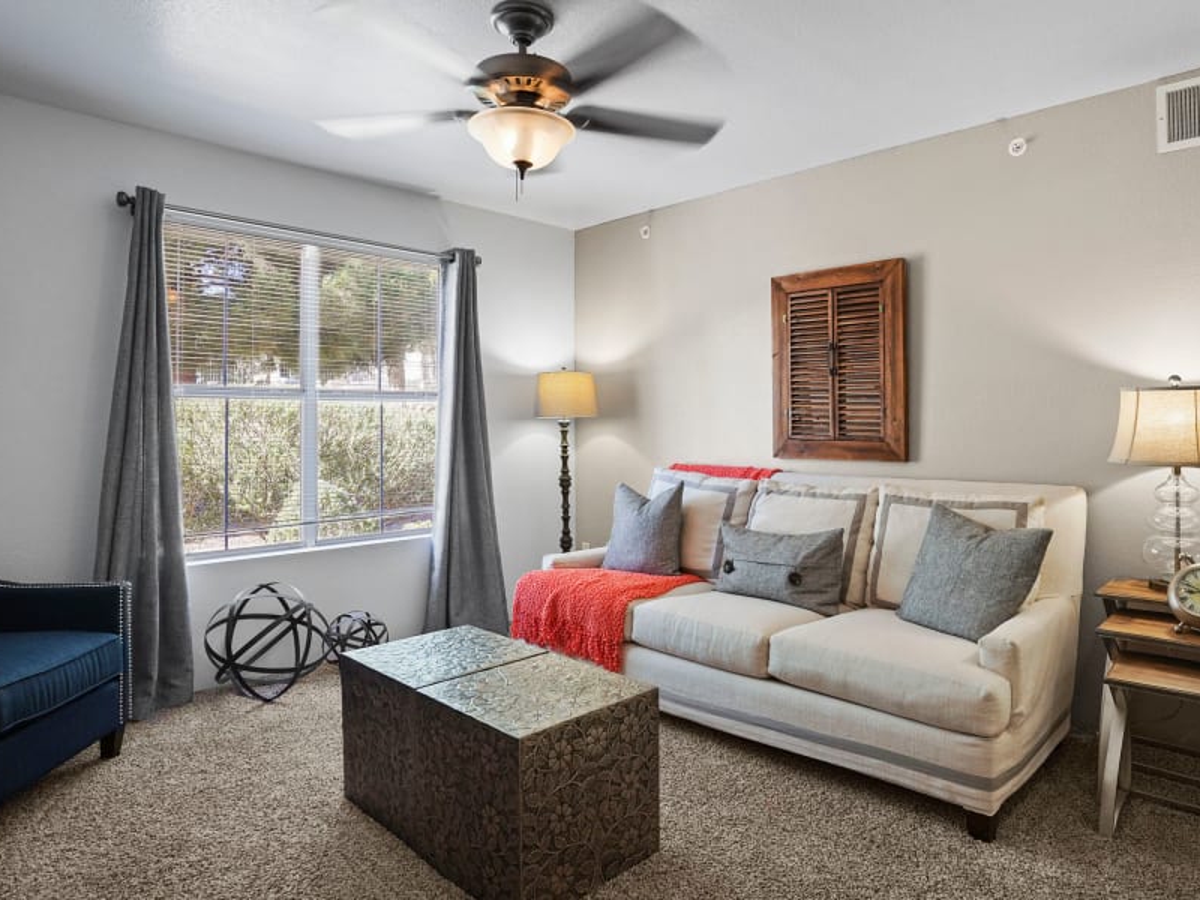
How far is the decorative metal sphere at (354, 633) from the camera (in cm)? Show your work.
Edge pixels: (329, 645), (385, 623)
Real size ≈ 29.6 cm
Apparent size = √((385 - 329)² + (645 - 623)²) = 60 px
Focal length ≈ 800 px
Depth = focal length · real size / apparent size = 800 · 29.6 / 60 = 394.7 cm
